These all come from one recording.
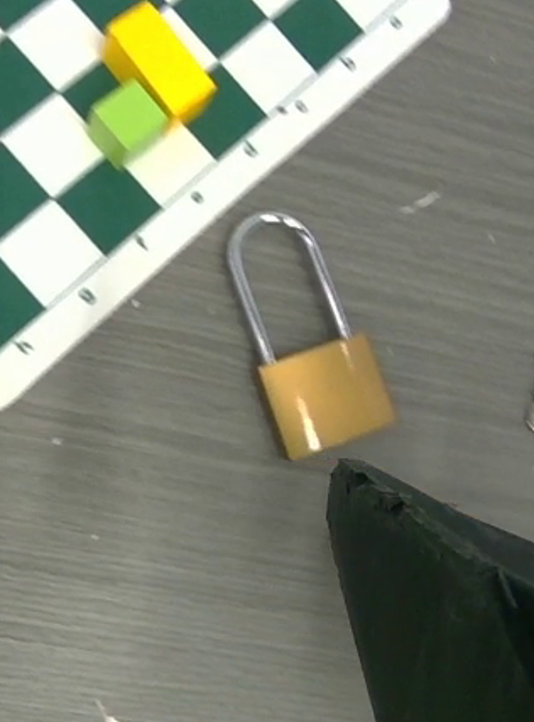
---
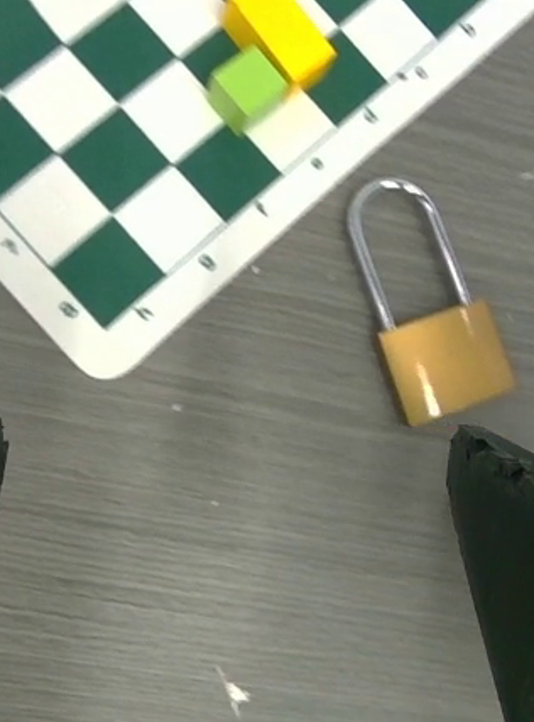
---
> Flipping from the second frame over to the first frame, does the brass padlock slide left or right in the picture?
Left
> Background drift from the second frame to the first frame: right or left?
Left
